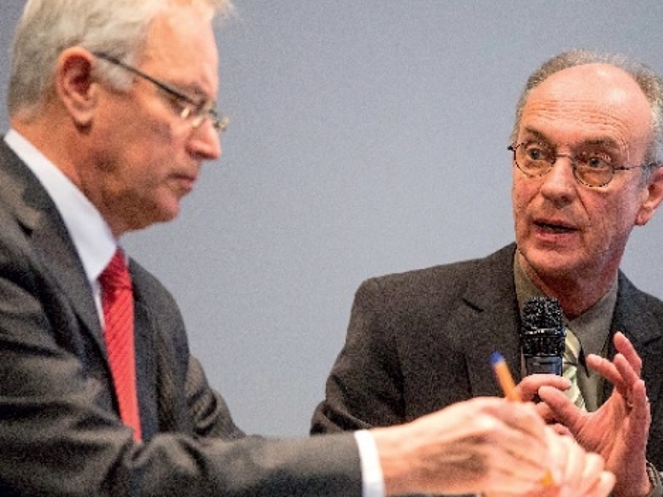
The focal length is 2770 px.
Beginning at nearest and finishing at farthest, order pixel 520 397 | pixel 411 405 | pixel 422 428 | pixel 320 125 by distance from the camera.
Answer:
pixel 422 428 → pixel 520 397 → pixel 411 405 → pixel 320 125

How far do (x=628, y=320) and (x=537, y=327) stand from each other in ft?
3.42

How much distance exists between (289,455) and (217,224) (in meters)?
3.10

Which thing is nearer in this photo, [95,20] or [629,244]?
[95,20]

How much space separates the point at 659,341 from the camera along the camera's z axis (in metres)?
6.10

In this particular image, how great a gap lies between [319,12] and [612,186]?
1.23m

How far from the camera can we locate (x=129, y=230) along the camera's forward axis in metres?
4.35

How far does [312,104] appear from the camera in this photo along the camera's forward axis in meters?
6.88

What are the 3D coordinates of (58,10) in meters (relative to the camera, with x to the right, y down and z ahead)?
(-0.41, -0.35, 4.12)

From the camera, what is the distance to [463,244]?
6.98m

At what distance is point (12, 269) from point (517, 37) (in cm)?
358

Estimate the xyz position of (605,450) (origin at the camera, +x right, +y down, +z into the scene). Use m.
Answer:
(0.51, 0.37, 5.10)

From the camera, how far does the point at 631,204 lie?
6.14 m

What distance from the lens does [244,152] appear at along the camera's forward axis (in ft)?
22.3

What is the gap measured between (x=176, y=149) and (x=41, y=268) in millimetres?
466

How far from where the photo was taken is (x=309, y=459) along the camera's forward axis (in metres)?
3.68

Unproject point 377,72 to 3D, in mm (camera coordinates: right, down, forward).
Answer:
(116, -444, 6986)

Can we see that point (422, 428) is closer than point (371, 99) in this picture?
Yes

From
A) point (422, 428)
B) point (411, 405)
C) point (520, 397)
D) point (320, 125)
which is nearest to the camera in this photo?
point (422, 428)

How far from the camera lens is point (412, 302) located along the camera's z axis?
6.04 meters

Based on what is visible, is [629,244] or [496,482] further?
[629,244]

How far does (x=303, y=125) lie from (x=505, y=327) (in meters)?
1.14

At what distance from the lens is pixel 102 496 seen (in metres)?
3.54
